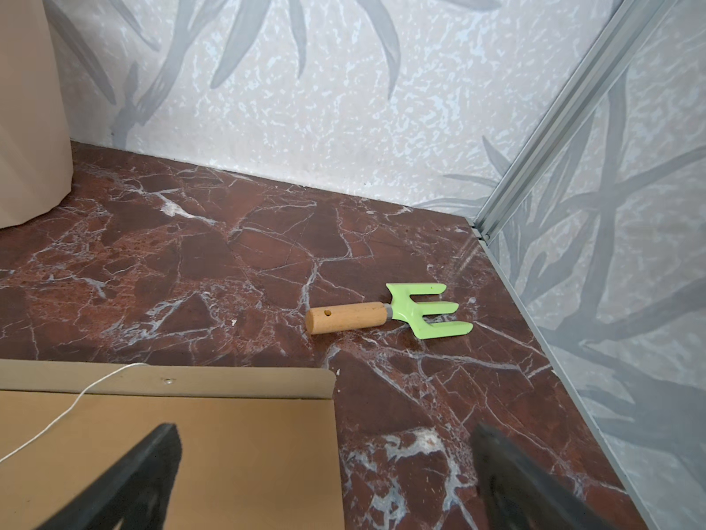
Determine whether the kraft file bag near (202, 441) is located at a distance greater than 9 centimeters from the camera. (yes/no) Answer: yes
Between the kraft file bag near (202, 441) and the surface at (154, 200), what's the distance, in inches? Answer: roughly 10.5 inches
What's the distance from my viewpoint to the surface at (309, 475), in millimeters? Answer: roughly 200 millimeters
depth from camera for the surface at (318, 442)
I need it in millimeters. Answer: roughly 215 millimeters
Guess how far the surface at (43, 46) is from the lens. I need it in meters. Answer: roughly 0.220 meters
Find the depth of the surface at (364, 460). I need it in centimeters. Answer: roughly 22.2 centimeters
